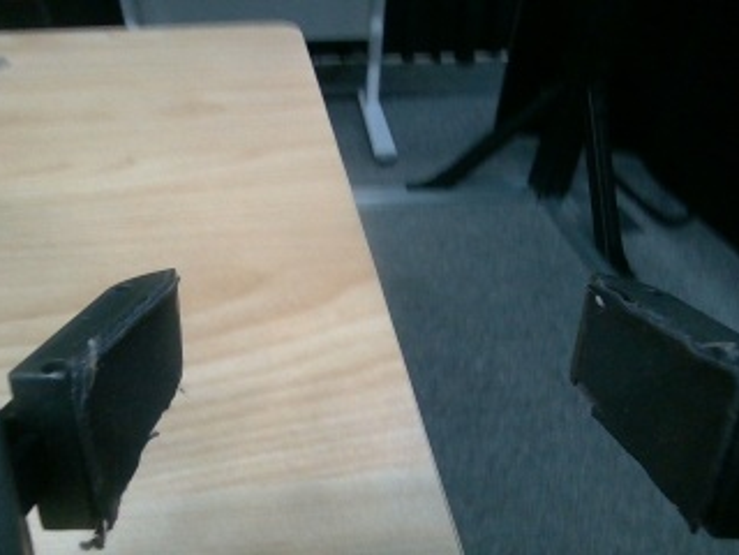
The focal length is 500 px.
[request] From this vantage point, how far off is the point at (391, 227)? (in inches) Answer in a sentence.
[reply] From where the picture was taken, the point at (391, 227) is about 50.7 in away.
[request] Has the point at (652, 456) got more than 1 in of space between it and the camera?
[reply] Yep
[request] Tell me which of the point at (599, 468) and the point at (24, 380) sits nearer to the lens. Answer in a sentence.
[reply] In this photo, of the point at (599, 468) and the point at (24, 380), the one closer to the camera is the point at (24, 380).
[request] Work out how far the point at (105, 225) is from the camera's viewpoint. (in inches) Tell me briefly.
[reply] The depth of the point at (105, 225) is 8.2 in.
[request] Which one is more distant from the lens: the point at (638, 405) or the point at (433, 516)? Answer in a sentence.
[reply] Comparing the point at (433, 516) and the point at (638, 405), the more distant object is the point at (433, 516).
